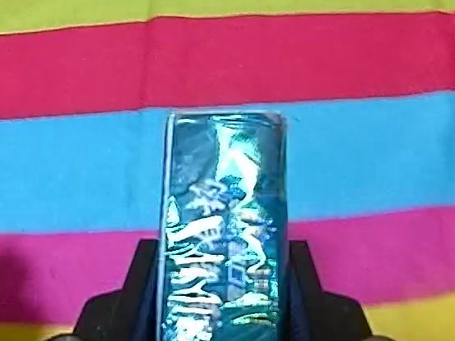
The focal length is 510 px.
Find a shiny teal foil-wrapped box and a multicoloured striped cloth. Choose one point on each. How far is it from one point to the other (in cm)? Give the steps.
Shiny teal foil-wrapped box: pixel (223, 260), depth ≈ 9.6 cm
Multicoloured striped cloth: pixel (184, 6), depth ≈ 29.6 cm
Offset in the image plane ≈ 9.9 cm
Depth offset = 29.6 − 9.6 = 20.0 cm
Straight-line distance = √(offset in the image plane² + depth offset²) = √(9.9² + 20.0²) = 22.3 cm
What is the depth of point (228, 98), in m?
0.251
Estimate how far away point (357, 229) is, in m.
0.207
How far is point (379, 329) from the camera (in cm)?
17.9
